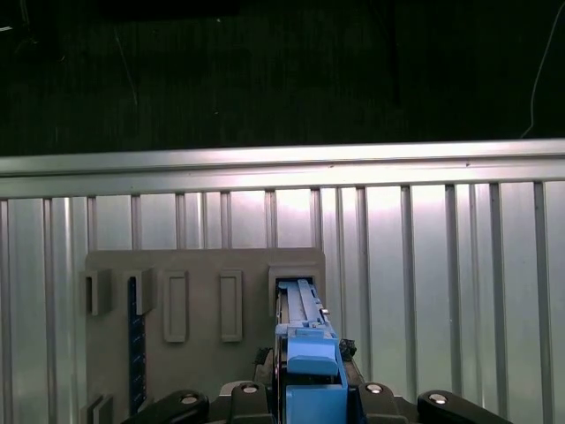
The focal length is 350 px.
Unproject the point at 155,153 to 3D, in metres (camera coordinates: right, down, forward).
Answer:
(-0.111, -0.055, 0.303)

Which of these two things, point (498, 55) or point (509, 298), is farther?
point (498, 55)

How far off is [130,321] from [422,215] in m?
0.26

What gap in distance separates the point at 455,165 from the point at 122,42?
3.940 ft

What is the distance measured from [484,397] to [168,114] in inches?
43.81

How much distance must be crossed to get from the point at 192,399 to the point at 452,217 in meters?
0.28

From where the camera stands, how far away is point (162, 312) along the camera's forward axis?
0.957 feet

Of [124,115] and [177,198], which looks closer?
[177,198]

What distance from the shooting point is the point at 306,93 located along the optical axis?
113.0cm

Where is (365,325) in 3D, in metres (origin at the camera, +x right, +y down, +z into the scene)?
(0.073, 0.095, 0.304)

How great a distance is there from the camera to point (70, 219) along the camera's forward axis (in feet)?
1.00

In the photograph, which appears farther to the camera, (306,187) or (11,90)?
(11,90)

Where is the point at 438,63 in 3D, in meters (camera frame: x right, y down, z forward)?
(0.507, -0.499, 1.130)

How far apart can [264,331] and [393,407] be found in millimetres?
205

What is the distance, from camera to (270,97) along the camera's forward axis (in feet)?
3.71

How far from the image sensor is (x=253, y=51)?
1.14m

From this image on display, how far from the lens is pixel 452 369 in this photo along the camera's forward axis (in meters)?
0.30

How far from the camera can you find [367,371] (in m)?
0.30

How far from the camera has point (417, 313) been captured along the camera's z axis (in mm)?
305

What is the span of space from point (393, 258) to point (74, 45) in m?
1.30

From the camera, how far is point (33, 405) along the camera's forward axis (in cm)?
30.2
